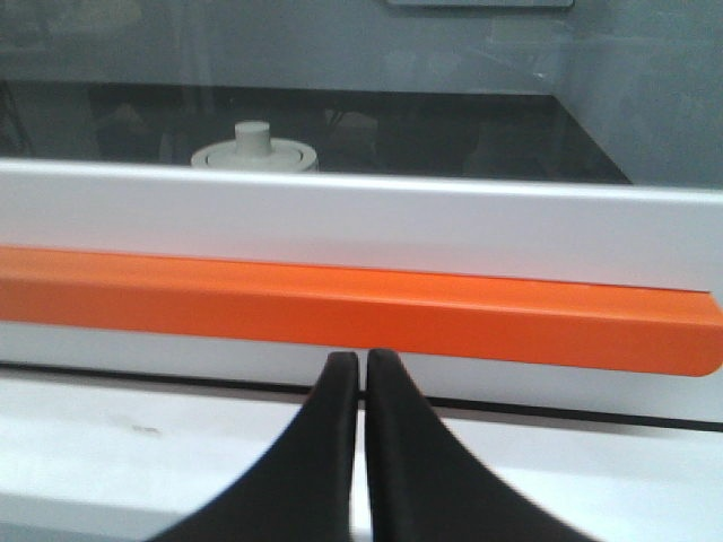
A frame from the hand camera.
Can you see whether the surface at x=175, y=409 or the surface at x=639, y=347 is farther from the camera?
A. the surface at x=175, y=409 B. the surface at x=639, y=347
A
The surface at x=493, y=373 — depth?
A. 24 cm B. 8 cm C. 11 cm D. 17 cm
A
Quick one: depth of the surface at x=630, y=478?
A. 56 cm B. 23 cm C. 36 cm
B
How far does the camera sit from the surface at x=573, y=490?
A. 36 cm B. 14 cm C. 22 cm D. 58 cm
C
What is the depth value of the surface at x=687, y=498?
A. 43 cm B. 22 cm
B
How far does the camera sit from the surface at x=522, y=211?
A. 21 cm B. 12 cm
A
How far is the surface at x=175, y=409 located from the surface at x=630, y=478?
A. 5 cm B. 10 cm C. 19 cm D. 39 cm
C
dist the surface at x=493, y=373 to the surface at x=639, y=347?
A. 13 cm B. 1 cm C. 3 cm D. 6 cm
D
